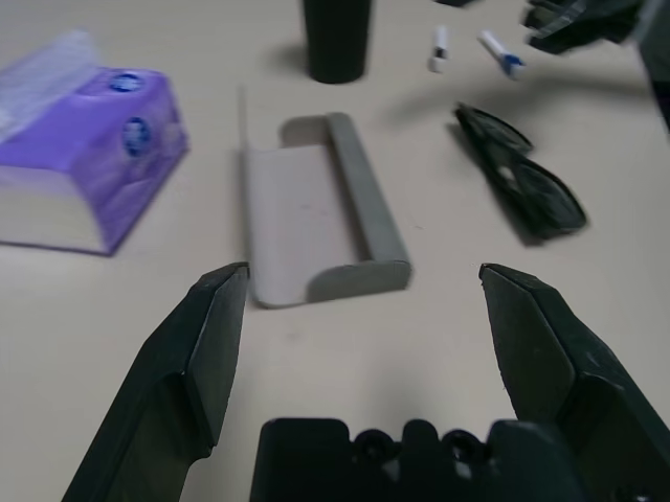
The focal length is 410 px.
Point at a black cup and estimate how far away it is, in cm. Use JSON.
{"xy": [336, 23], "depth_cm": 35.4}
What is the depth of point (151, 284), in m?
0.229
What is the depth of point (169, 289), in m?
0.227
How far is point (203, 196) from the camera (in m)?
0.283
